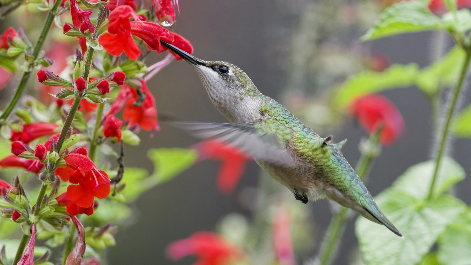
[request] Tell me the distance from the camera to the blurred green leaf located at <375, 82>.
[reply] Its depth is about 27.5 cm.
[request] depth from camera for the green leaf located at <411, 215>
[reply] It's roughly 22.0 cm from the lens.
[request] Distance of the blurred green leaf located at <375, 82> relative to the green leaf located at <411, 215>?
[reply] Best guess: 7.3 cm.
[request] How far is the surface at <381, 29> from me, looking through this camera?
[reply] 21.1 cm from the camera.
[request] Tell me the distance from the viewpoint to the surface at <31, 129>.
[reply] 17.8 cm or so.
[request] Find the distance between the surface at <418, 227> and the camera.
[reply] Approximately 21.3 cm.
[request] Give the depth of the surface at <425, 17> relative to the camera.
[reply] Looks like 21.6 cm.
